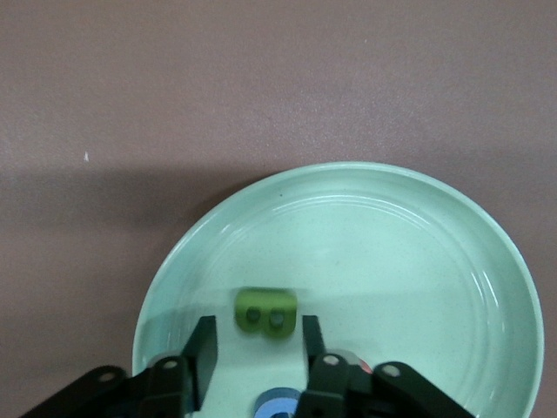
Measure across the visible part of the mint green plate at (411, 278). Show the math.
True span ≈ 17.9 cm
Edge pixels: (149, 290), (534, 290)
Span in the image = 534 − 149 = 385 px
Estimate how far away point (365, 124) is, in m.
0.170
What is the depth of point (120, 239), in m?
0.171
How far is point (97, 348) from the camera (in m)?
0.178
